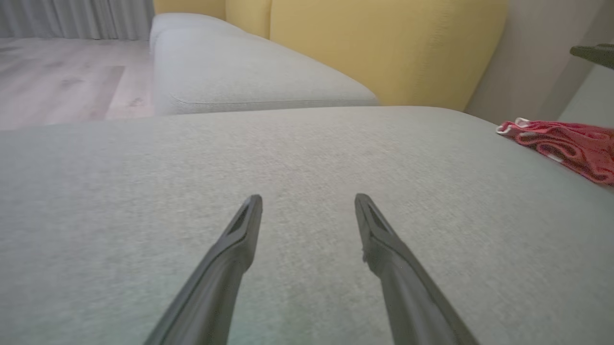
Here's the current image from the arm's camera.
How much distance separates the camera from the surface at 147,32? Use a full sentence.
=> Along the camera's viewing axis, the surface at 147,32 is 2.65 m out.
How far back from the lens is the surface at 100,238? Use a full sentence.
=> In this image, the depth of the surface at 100,238 is roughly 0.12 m.
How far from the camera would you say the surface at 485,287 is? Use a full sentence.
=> From the viewpoint of this photo, the surface at 485,287 is 0.14 m away.
